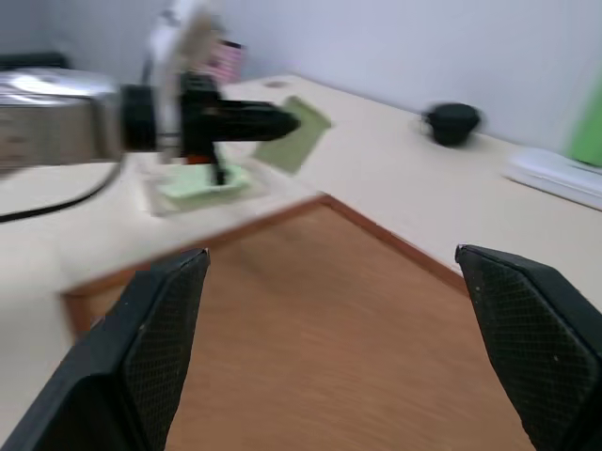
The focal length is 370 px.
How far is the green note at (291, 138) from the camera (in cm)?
33.8
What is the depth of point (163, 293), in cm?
7.0
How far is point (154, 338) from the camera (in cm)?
6.5
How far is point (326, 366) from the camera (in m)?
0.248
